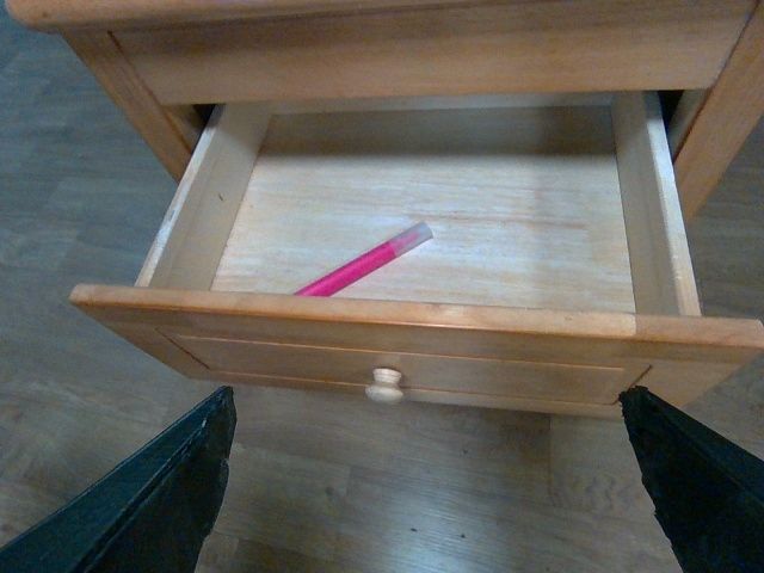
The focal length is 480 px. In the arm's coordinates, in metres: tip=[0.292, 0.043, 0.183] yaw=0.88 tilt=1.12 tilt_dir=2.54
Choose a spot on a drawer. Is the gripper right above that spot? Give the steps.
Drawer: at (547, 299)
Where the gripper would land: (467, 565)
Gap right in the picture: about 0.076 m
Gap up in the picture: about 0.153 m
Picture right, in the arm's axes = (cos(yaw), sin(yaw)) = (cos(0.88), sin(0.88)) = (0.637, 0.771)
Picture up, in the arm's axes = (-sin(yaw), cos(yaw)) = (-0.771, 0.637)
Move = gap right * picture right + gap up * picture up = 0.076 * (0.637, 0.771) + 0.153 * (-0.771, 0.637) = (-0.070, 0.156) m
Goal = tip + move = (0.292, 0.043) + (-0.070, 0.156) = (0.222, 0.199) m
Distance to move = sqrt((-0.070)^2 + 0.156^2) = 0.171 m
Lined up (within 0.02 m)? 0.171 >= 0.02, so no
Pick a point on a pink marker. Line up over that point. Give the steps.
Pink marker: at (390, 250)
Where the gripper would land: (467, 565)
Gap right in the picture: about -0.038 m
Gap up in the picture: about 0.201 m
Picture right, in the arm's axes = (cos(yaw), sin(yaw)) = (cos(0.88), sin(0.88)) = (0.637, 0.771)
Picture up, in the arm's axes = (-sin(yaw), cos(yaw)) = (-0.771, 0.637)
Move = gap right * picture right + gap up * picture up = -0.038 * (0.637, 0.771) + 0.201 * (-0.771, 0.637) = (-0.179, 0.099) m
Goal = tip + move = (0.292, 0.043) + (-0.179, 0.099) = (0.113, 0.142) m
Distance to move = sqrt((-0.179)^2 + 0.099^2) = 0.205 m
Already lined up (within 0.02 m)? 0.205 >= 0.02, so no
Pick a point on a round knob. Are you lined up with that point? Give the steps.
Round knob: at (386, 393)
Where the gripper would land: (467, 565)
Gap right in the picture: about -0.037 m
Gap up in the picture: about 0.071 m
Picture right, in the arm's axes = (cos(yaw), sin(yaw)) = (cos(0.88), sin(0.88)) = (0.637, 0.771)
Picture up, in the arm's axes = (-sin(yaw), cos(yaw)) = (-0.771, 0.637)
Move = gap right * picture right + gap up * picture up = -0.037 * (0.637, 0.771) + 0.071 * (-0.771, 0.637) = (-0.078, 0.017) m
Goal = tip + move = (0.292, 0.043) + (-0.078, 0.017) = (0.214, 0.060) m
Distance to move = sqrt((-0.078)^2 + 0.017^2) = 0.080 m
Lined up (within 0.02 m)? 0.080 >= 0.02, so no
